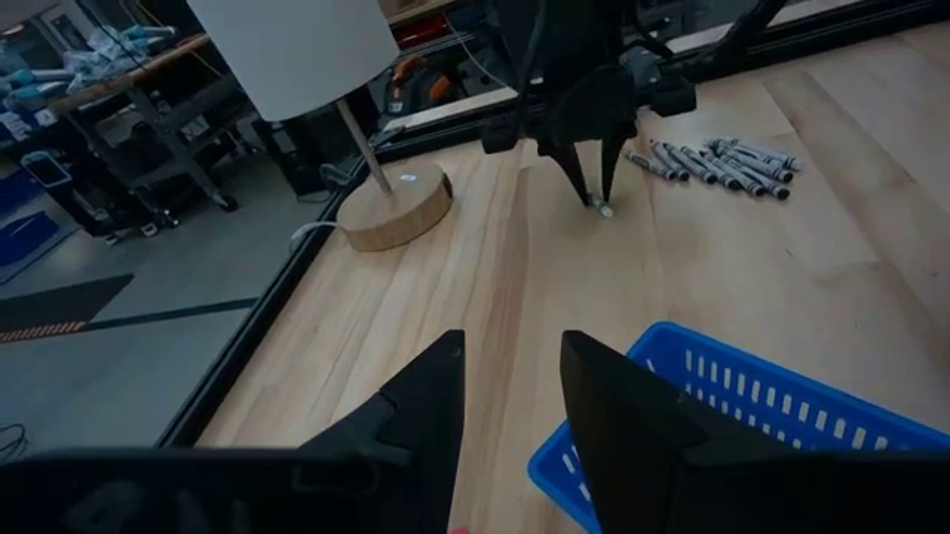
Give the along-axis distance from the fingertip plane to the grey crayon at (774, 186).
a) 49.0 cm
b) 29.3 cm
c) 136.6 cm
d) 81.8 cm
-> b)
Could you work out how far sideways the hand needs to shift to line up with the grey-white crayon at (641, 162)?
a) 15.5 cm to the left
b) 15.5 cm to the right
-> b)
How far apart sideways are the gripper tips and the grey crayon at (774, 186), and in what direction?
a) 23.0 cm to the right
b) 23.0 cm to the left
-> a)
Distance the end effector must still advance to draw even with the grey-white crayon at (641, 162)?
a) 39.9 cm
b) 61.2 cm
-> a)
